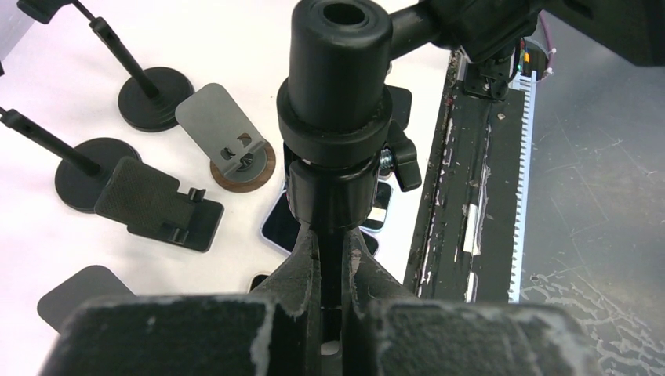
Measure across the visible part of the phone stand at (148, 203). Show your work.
Physical size ≈ 14.0 cm
Opposite edges: (107, 185), (215, 232)
Apparent size = √((215 − 107)² + (232 − 185)²) = 118 px
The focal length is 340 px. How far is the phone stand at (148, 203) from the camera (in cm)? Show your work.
Depth = focal length × physical size / apparent size = 340 × 14.0 / 118 = 40.3 cm
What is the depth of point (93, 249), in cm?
44.2
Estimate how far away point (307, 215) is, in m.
0.11
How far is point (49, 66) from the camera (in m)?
0.55
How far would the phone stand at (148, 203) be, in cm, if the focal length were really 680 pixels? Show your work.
Depth = focal length × physical size / apparent size = 680 × 14.0 / 118 = 80.7 cm
